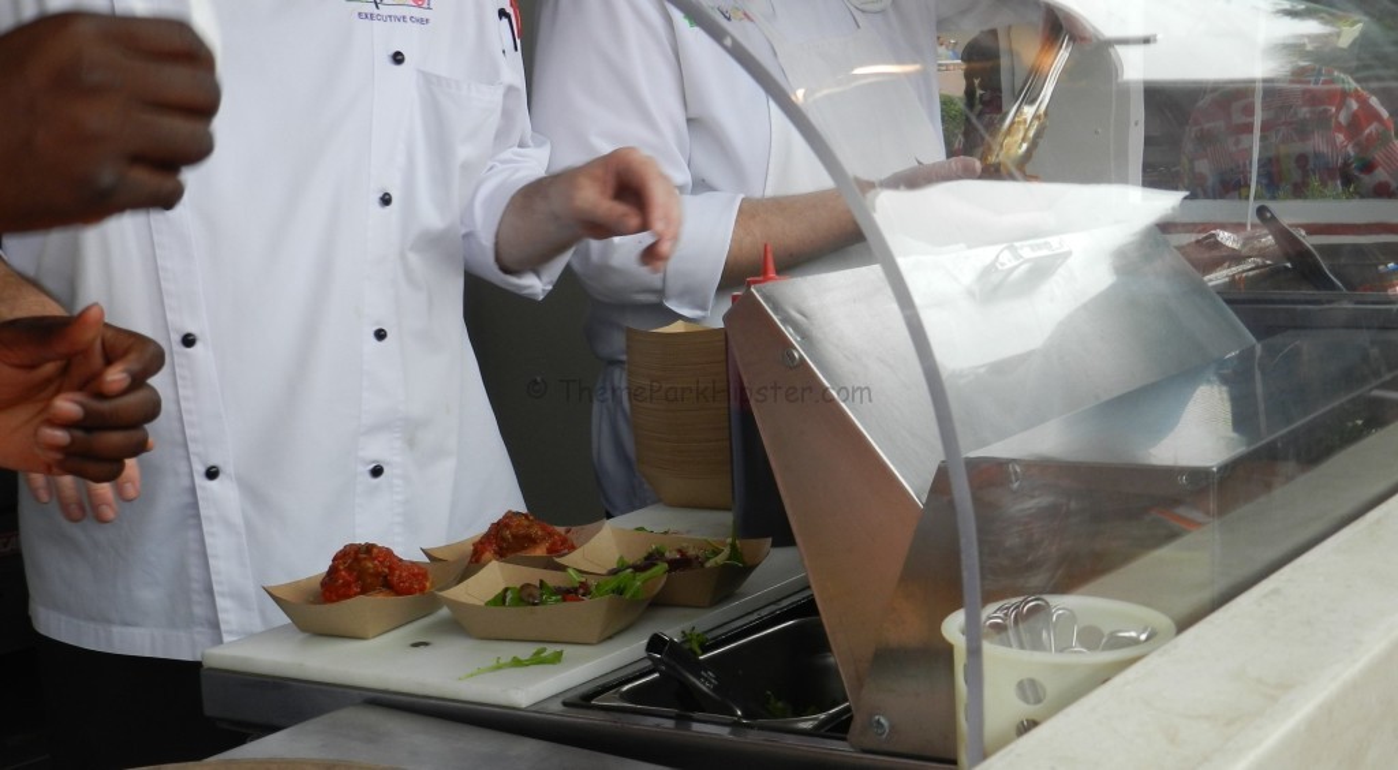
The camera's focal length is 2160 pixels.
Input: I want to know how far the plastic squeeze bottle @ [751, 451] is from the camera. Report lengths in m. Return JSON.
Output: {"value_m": 1.484}
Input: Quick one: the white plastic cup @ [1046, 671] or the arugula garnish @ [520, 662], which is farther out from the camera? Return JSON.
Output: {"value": "arugula garnish"}
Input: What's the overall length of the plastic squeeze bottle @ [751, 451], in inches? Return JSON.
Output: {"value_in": 7.8}
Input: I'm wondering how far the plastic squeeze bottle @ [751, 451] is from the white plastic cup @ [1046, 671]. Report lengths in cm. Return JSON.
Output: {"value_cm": 53.6}
